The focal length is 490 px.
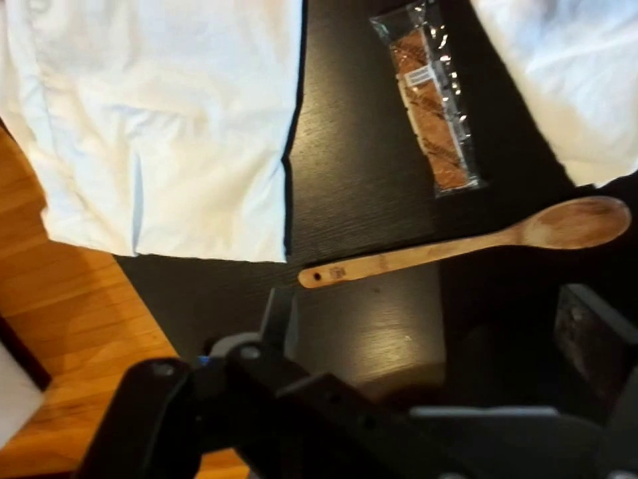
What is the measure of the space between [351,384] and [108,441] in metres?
0.493

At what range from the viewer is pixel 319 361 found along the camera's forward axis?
55.4 centimetres

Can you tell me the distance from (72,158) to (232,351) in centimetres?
40.0

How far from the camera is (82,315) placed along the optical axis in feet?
5.421

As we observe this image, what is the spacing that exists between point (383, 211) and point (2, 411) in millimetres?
1706

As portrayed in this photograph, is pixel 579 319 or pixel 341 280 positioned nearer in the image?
pixel 579 319

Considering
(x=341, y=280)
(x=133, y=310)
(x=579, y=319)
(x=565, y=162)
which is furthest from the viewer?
(x=133, y=310)

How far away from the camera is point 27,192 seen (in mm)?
1475

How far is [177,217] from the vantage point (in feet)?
1.557

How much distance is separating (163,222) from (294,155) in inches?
5.74

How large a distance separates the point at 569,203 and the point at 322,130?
22.0 centimetres

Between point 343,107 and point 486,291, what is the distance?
221mm

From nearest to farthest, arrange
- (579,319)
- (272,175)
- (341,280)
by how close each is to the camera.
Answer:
(579,319)
(272,175)
(341,280)

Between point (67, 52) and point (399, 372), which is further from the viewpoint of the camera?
point (399, 372)

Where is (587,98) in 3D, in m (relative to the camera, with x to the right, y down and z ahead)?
(0.199, -0.104, 0.355)

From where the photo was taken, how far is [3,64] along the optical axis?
0.424 m

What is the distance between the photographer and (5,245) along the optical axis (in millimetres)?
1585

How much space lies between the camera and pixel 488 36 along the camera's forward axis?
35.9 centimetres

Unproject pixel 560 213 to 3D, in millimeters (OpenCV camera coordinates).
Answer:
(206, -22, 409)

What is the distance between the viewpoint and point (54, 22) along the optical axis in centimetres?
40.2

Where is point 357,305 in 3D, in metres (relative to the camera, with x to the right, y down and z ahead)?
(0.041, 0.069, 0.507)

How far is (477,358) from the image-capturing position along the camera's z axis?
46.0 centimetres
